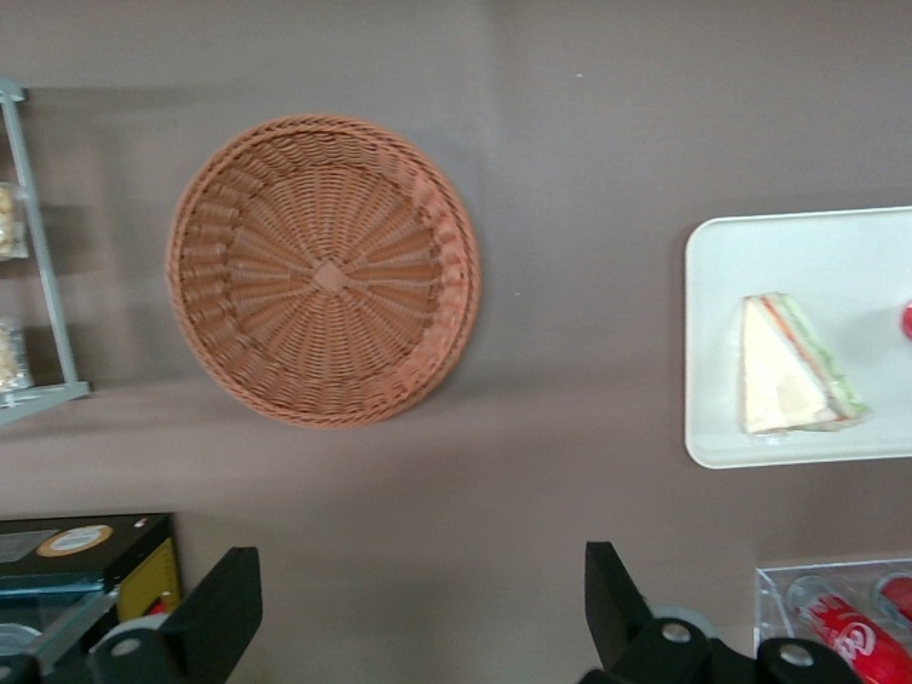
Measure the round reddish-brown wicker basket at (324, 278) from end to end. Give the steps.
Real size ≈ 29.4 cm
Opposite edges: (168, 271), (479, 271)
Size in the image = 479 - 168 = 311 px
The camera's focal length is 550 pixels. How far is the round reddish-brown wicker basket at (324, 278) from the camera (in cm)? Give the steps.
Distance from the camera = focal length * real size / size in the image = 550 * 29.4 / 311 = 52.0 cm
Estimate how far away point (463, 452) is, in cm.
60.4
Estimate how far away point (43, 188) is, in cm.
56.7
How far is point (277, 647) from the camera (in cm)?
64.4
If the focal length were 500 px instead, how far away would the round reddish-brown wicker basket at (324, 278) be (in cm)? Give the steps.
Distance from the camera = focal length * real size / size in the image = 500 * 29.4 / 311 = 47.3 cm
